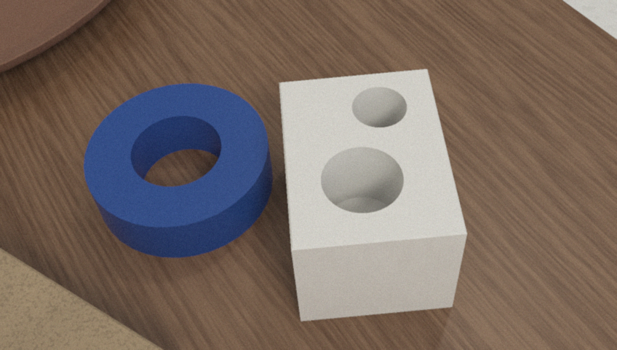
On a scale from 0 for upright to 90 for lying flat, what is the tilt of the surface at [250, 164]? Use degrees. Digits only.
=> 90
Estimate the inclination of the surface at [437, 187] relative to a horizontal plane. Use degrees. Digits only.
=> 0
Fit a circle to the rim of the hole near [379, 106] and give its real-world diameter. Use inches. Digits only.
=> 0.7
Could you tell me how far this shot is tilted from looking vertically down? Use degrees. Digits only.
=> 38
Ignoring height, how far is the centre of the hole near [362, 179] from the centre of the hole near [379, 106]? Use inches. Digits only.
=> 1.1
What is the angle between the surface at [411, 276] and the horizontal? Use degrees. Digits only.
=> 90
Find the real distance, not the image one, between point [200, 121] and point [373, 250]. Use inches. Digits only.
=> 3.7
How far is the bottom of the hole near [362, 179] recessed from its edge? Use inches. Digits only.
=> 1.0
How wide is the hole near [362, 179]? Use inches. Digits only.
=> 1.0
